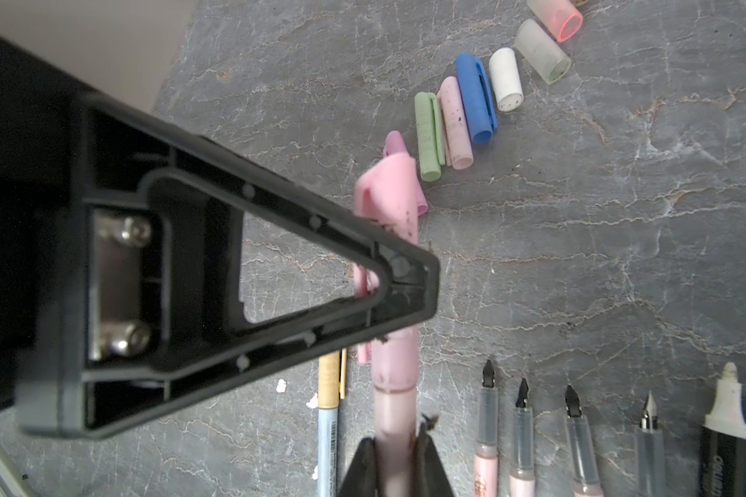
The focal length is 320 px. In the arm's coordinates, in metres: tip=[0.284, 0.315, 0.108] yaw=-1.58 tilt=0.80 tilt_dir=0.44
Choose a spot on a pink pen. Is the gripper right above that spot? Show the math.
Pink pen: pixel (394, 415)
Spot straight below the gripper: (462, 413)
Gap right in the image ~ 0.006 m (as if seen from straight overhead; perspective puts the point's pixel left of the landing spot)
Gap up in the image ~ 0.013 m
Image right, in the arm's axes = (cos(yaw), sin(yaw)) = (cos(-1.58), sin(-1.58)) = (-0.009, -1.000)
Image up, in the arm's axes = (-sin(yaw), cos(yaw)) = (1.000, -0.009)
Move = gap right * image right + gap up * image up = 0.006 * (-0.009, -1.000) + 0.013 * (1.000, -0.009) = (0.013, -0.006) m
Goal = tip + move = (0.284, 0.315) + (0.013, -0.006) = (0.297, 0.309) m
Length of the move = sqrt(0.013**2 + (-0.006)**2) = 0.014 m
Lined up (within 0.02 m)? 0.014 < 0.02, so yes
